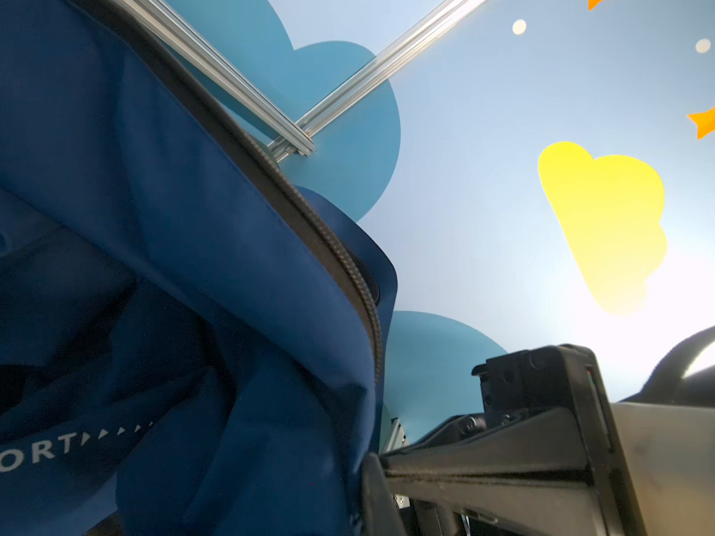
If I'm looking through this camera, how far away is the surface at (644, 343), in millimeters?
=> Close to 605 mm.
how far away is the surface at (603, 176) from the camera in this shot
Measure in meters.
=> Looks like 0.626 m.
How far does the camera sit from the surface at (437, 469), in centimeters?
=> Somewhere near 10.1 cm.
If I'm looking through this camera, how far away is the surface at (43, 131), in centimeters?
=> Roughly 8.2 cm.
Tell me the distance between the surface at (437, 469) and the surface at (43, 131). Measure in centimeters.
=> Approximately 15.3 cm.
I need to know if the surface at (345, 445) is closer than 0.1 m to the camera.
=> yes
